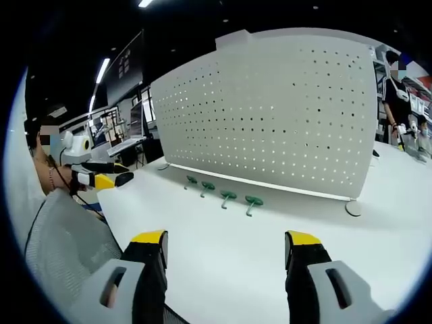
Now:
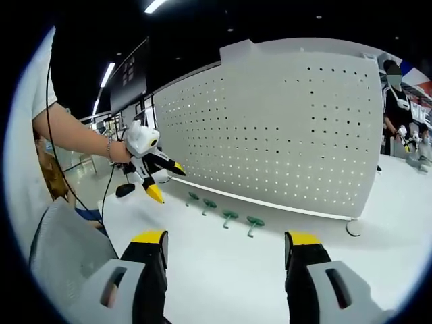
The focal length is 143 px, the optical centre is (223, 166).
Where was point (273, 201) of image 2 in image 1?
[271, 181]
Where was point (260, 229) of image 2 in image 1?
[259, 208]
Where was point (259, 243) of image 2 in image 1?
[258, 222]
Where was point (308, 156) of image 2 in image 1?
[304, 135]
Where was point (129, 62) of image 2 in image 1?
[124, 55]
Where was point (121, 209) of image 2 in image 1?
[120, 197]
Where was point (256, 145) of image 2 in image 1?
[252, 125]
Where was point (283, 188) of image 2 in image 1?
[280, 168]
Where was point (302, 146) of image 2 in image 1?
[297, 125]
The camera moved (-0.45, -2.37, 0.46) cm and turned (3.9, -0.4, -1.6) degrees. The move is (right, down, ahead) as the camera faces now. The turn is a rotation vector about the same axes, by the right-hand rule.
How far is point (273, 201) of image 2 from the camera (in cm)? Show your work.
Same point in image 1: (271, 181)
Lens distortion: small
Corrected for the turn = (271, 181) rotated by (-3.9, 0.4, 1.6) degrees = (272, 192)
Parallax in y = 192 − 201 = -9 px, too small to triangulate
Estimated depth ≈ 35.2 cm
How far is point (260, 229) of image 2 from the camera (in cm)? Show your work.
Same point in image 1: (259, 208)
Lens distortion: too large to triangulate
Estimated depth ≈ 29.0 cm
